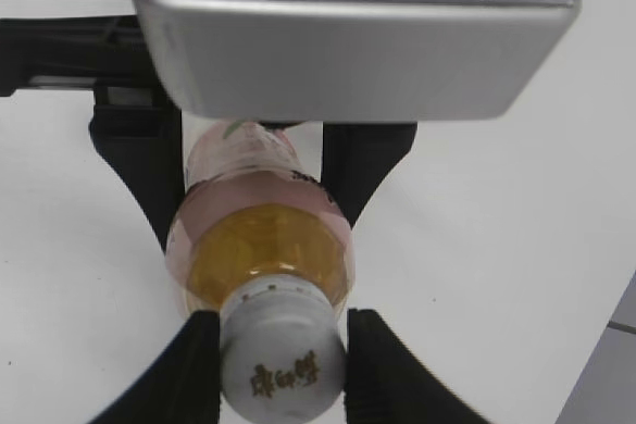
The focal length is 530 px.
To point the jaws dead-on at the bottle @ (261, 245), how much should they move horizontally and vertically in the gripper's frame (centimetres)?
0.6 cm to the left and 1.8 cm up
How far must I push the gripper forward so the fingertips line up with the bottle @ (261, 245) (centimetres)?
2.0 cm
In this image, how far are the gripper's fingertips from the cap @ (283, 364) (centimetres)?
0.9 cm
